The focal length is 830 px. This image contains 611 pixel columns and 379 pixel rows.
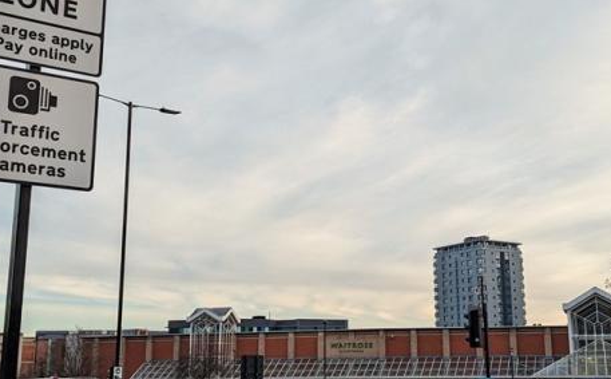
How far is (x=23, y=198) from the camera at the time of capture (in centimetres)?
402

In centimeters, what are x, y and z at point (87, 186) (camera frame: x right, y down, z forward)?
(-105, -1, 411)

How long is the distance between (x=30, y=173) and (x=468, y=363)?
2959 inches

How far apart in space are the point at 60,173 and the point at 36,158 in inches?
5.4

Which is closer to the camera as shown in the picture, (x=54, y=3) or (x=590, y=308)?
(x=54, y=3)

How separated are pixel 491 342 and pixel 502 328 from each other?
1.70 meters

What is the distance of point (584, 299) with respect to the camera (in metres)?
70.5

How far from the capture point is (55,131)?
4112 mm

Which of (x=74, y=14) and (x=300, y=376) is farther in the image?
(x=300, y=376)

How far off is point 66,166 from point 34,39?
0.65 metres

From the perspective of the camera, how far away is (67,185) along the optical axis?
409 cm

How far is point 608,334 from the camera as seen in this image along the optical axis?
228 feet

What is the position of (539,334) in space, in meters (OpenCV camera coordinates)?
(21.82, 13.47, 76.79)

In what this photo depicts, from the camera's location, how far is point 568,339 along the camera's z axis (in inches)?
2906

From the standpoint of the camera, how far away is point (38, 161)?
4029mm

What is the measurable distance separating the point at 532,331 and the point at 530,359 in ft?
10.1

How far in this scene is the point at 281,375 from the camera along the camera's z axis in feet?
262

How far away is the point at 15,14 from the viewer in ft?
13.5

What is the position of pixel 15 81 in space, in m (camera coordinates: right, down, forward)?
(-1.38, -0.52, 4.05)

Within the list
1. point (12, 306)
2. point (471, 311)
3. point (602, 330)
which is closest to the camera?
point (12, 306)

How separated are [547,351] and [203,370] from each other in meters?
31.5

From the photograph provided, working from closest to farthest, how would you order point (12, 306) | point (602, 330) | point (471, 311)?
point (12, 306) < point (471, 311) < point (602, 330)
